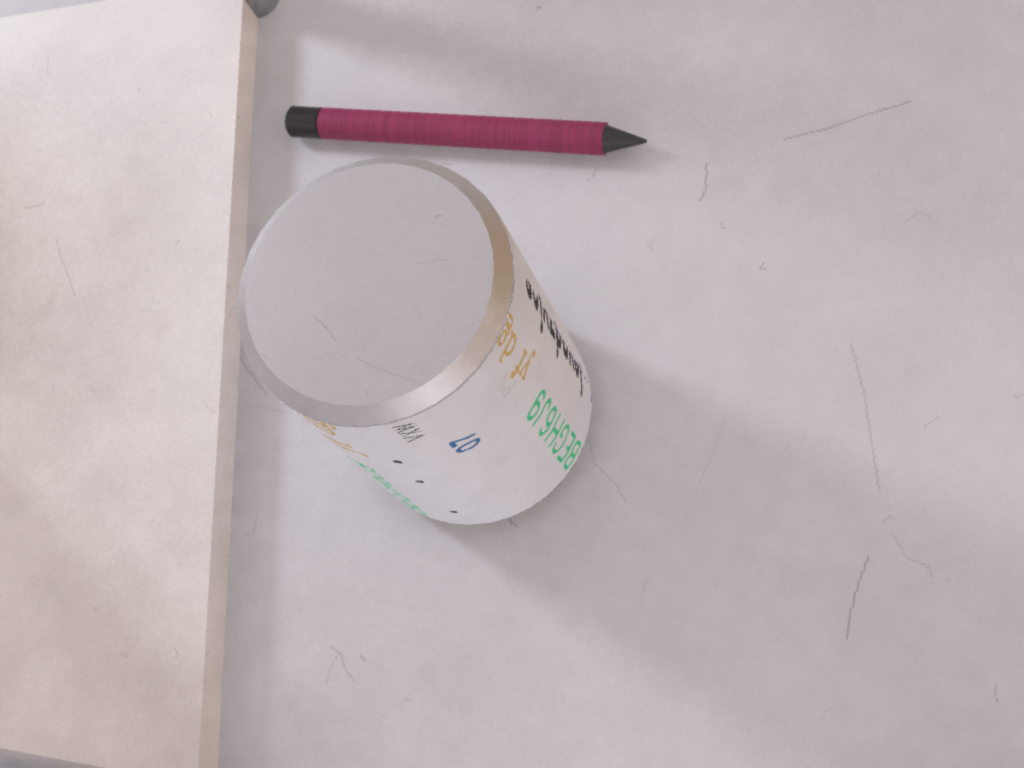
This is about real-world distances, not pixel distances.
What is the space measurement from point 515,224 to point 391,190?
4.63 inches

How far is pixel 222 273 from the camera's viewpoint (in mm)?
501

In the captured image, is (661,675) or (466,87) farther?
(466,87)

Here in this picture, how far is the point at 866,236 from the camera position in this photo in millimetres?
465

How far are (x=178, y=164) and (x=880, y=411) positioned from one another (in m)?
0.25

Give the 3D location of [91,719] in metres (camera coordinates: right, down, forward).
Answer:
(-0.129, 0.103, 0.460)

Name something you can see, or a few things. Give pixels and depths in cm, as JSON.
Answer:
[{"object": "pen", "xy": [458, 130], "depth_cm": 50.1}]

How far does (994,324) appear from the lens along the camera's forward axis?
446mm

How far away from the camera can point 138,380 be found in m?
0.50

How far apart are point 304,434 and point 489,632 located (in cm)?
9.3

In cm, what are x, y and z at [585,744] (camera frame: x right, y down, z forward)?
(2.1, 10.5, 43.5)

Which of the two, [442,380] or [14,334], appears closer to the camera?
[442,380]

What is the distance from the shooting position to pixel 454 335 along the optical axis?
36.5 cm

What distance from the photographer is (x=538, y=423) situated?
0.42m

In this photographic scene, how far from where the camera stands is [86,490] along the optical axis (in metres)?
0.49

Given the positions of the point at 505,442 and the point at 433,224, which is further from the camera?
the point at 505,442

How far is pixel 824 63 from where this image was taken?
0.49 m

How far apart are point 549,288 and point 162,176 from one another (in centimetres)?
14.4
